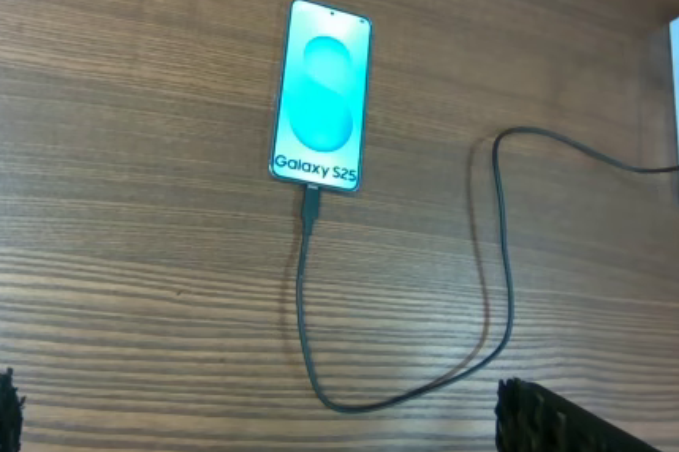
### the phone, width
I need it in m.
roughly 0.068m

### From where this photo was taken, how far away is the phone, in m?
roughly 0.398m

